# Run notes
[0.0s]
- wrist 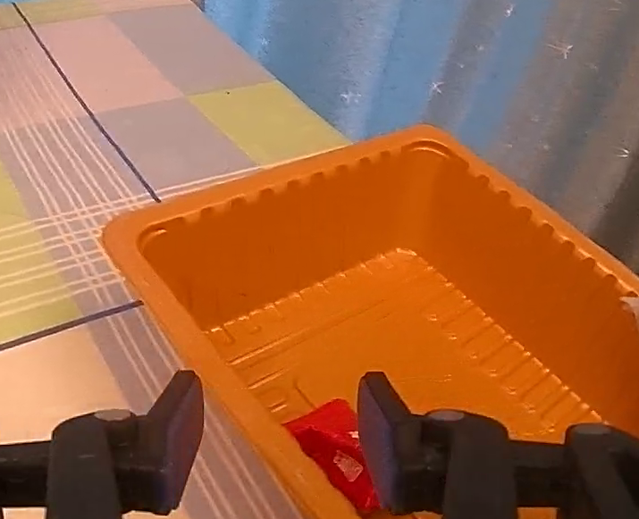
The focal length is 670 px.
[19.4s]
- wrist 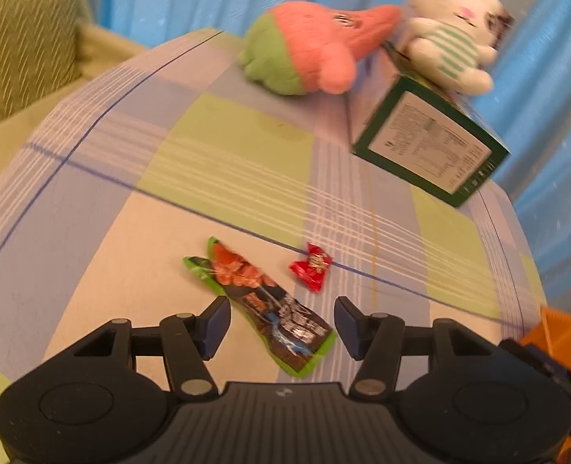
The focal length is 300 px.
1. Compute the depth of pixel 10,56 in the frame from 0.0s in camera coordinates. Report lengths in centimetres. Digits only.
48.2
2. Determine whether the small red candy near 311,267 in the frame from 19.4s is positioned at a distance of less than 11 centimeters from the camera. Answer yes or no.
no
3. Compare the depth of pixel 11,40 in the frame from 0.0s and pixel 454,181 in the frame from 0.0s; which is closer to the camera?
pixel 454,181 in the frame from 0.0s
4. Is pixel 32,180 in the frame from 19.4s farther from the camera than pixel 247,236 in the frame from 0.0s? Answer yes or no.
no
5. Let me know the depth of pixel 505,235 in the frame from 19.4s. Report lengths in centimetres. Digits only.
45.2
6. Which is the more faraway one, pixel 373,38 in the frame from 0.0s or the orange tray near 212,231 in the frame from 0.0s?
pixel 373,38 in the frame from 0.0s
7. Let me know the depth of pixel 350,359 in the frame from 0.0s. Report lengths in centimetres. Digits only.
33.0
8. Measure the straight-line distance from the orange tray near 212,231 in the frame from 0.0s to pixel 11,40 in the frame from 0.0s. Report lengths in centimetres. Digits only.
33.7
